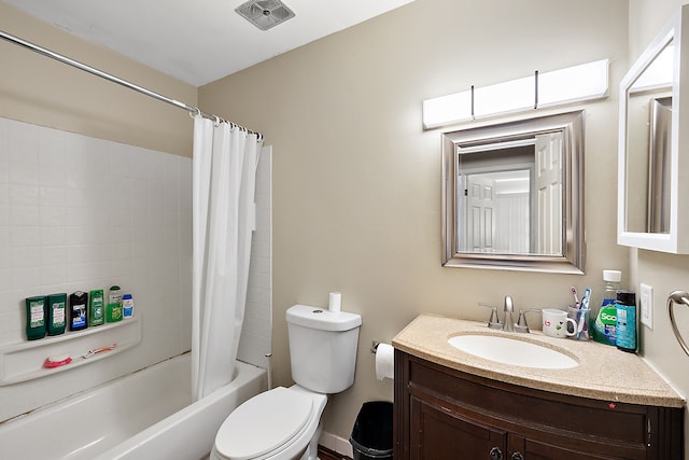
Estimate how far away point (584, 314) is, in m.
1.138
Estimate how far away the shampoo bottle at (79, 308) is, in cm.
168.2
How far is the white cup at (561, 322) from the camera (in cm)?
116.8
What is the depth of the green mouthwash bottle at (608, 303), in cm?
110.5
